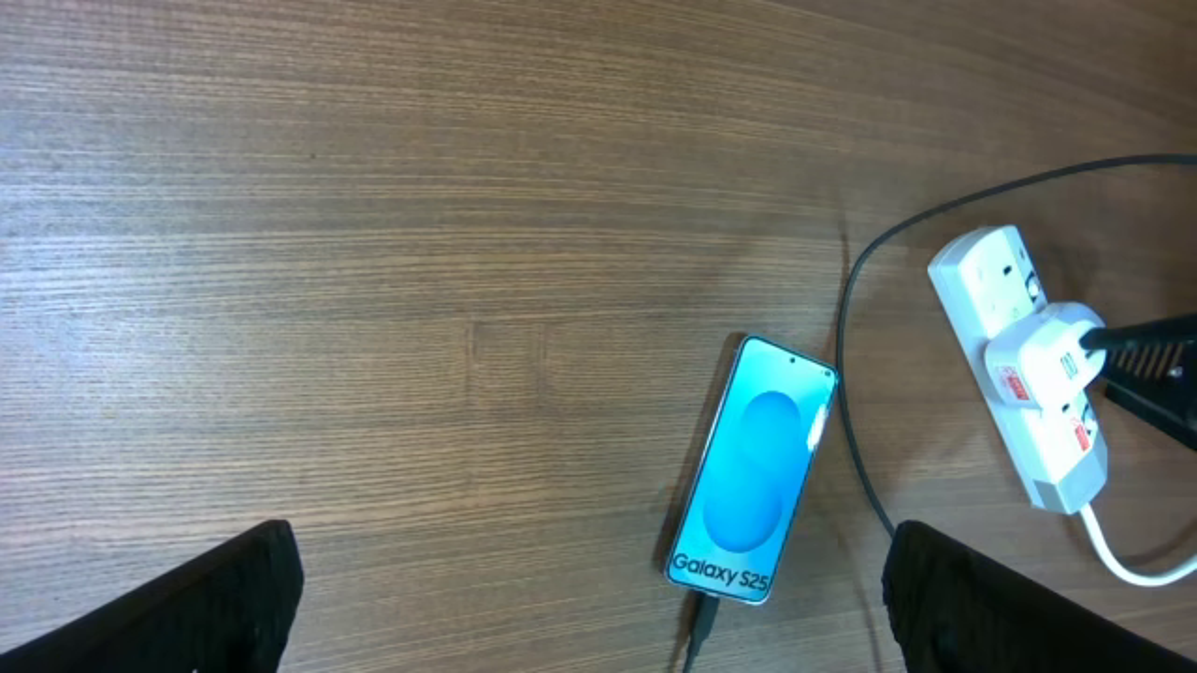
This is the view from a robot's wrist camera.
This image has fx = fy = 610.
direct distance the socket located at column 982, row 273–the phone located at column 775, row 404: 16.0 centimeters
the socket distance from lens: 37.5 centimeters
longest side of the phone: 14.6 centimeters
